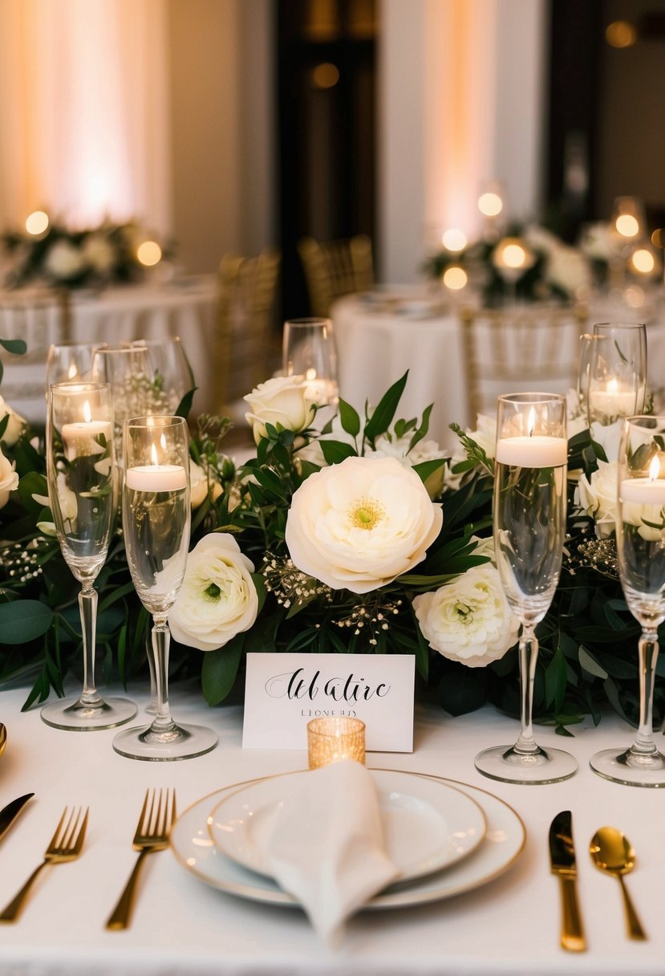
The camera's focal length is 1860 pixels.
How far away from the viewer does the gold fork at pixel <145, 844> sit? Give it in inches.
48.8 in.

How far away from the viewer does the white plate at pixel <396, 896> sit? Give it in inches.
44.9 in.

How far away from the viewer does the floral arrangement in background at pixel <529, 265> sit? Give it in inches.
172.6 in.

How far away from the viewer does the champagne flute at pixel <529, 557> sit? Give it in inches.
51.7 in.

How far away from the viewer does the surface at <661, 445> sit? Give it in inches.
52.1 in.

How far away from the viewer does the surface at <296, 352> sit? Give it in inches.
77.1 in.

